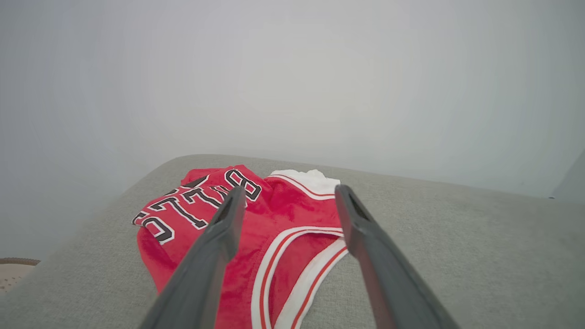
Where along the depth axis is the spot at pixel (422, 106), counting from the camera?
53.2 centimeters

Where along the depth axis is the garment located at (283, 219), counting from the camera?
26.8 centimeters

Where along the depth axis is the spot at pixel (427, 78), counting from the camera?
50.6 centimeters

